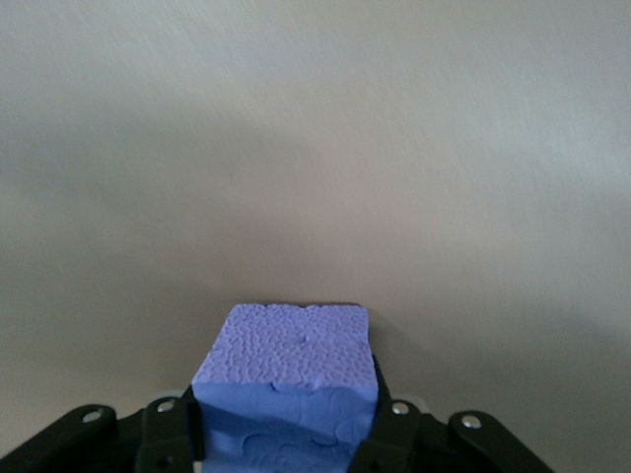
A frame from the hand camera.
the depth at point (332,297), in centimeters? It's about 16.9 centimeters away.
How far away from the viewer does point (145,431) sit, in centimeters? 10.0 centimeters, roughly.
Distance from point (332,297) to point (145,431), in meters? Roughly 0.090 meters.
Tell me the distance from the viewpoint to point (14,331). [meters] I'd say 0.186 meters.
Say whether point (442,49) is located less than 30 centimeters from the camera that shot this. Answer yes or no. yes
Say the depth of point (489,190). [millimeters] Approximately 154 millimeters.
